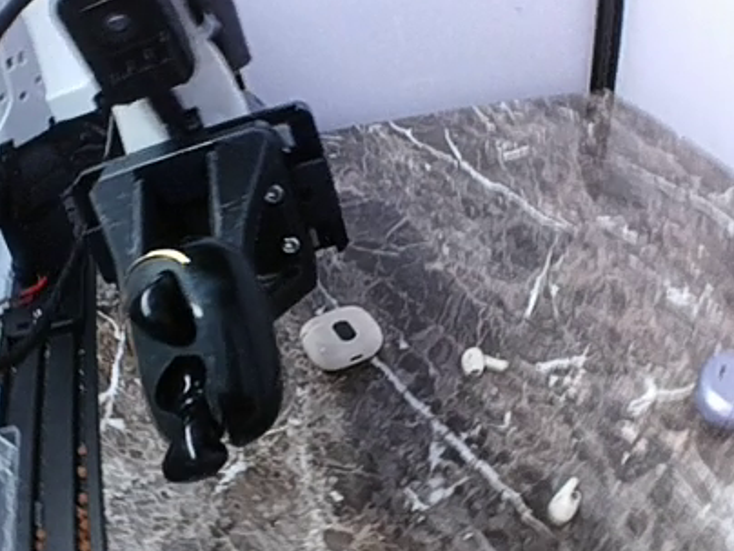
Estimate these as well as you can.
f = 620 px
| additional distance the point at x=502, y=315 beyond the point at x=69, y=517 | 14 centimetres |
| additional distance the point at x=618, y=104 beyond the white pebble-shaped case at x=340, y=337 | 39 centimetres |
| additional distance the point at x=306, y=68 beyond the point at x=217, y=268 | 58 centimetres |
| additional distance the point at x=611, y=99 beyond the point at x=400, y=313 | 35 centimetres |
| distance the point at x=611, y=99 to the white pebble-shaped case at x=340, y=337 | 61 centimetres |
